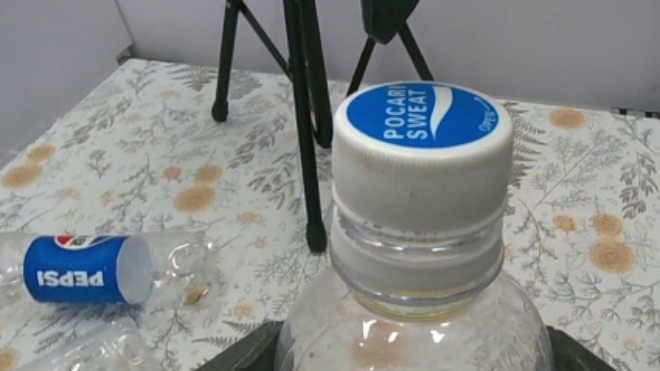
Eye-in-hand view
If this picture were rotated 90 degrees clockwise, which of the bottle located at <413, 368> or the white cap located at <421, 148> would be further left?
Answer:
the bottle
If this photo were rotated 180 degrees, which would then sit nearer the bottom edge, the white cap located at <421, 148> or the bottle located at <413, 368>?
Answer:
the white cap
